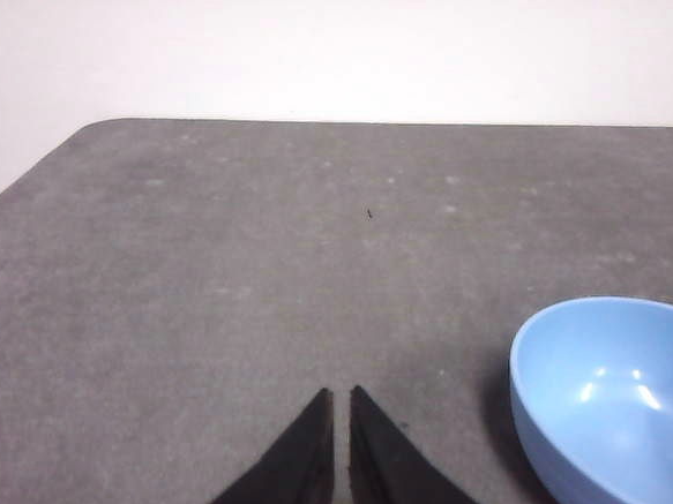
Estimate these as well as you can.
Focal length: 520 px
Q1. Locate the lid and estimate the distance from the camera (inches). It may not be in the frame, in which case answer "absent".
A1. absent

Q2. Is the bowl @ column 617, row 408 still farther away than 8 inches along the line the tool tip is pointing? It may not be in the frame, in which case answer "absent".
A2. No.

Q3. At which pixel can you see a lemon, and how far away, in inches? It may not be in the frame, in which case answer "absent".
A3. absent

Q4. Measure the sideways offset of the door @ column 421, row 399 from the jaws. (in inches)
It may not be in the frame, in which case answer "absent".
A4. absent

